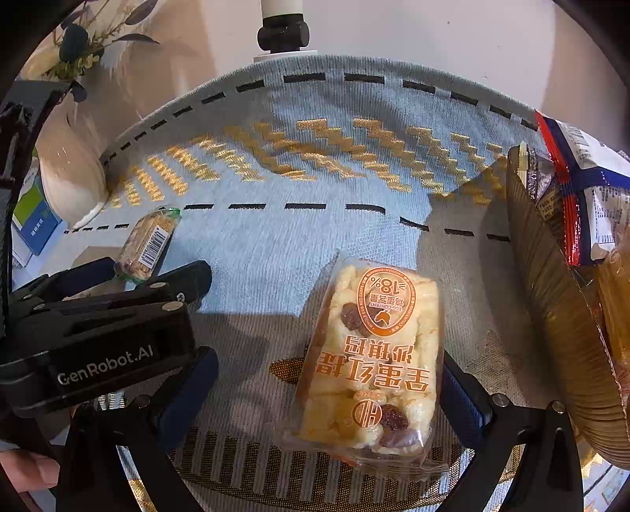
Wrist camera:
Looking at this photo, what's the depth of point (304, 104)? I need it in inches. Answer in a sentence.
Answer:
In camera coordinates, point (304, 104) has a depth of 5.3 inches.
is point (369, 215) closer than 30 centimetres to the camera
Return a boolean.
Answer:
true
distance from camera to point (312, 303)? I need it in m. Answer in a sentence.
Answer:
The distance between the lens and point (312, 303) is 0.126 metres.
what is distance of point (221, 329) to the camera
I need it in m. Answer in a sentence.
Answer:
The range from the camera to point (221, 329) is 0.122 metres.
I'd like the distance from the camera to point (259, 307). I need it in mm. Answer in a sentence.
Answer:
Relative to the camera, point (259, 307) sits at a depth of 126 millimetres.
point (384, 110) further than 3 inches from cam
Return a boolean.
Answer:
true
